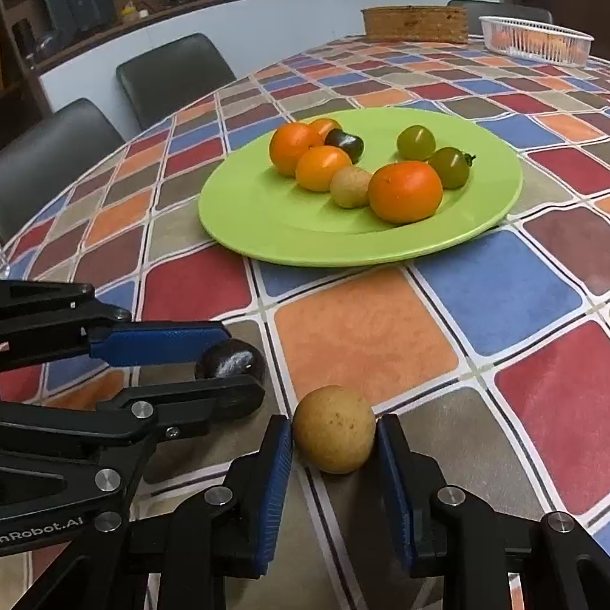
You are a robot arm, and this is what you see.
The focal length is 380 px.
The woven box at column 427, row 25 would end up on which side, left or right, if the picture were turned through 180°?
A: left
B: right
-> A: left
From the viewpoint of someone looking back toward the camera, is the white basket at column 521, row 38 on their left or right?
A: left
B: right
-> A: left
